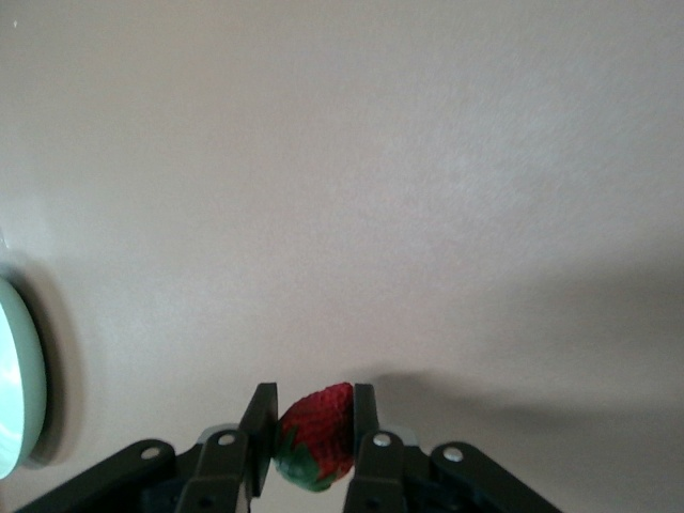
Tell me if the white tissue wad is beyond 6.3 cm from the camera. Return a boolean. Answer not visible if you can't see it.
not visible

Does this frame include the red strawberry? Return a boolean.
True

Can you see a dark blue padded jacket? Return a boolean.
False

